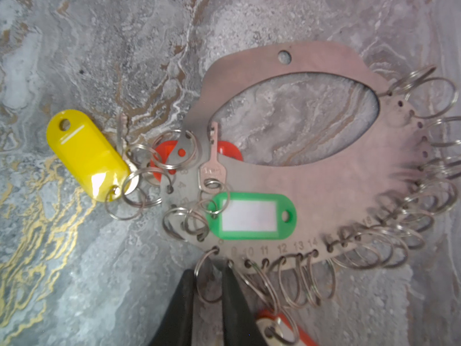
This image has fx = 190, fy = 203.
### Looking at this image, is the yellow tag located at column 77, row 142 placed to the right or the left of the green tag located at column 258, row 216?
left

### Pick the small silver key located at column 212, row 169 as your reference: is the yellow tag located at column 77, row 142 to the left or to the right in the frame?
left

### On the screen, to get to the green tag located at column 258, row 216, which vertical direction does the yellow tag located at column 77, row 142 need to take?
down

